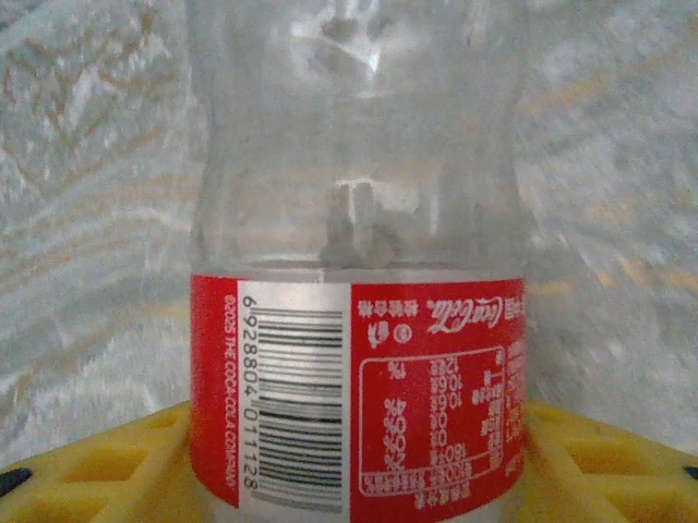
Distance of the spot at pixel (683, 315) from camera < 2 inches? nope
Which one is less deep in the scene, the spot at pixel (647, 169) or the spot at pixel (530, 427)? the spot at pixel (530, 427)
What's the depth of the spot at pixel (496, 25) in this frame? 4.2 inches
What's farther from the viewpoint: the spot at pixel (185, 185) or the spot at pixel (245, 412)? the spot at pixel (185, 185)
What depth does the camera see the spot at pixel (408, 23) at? 4.1 inches
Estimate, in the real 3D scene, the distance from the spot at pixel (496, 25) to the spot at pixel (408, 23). 0.9 inches
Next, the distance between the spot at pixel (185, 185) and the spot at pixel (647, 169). 4.9 inches
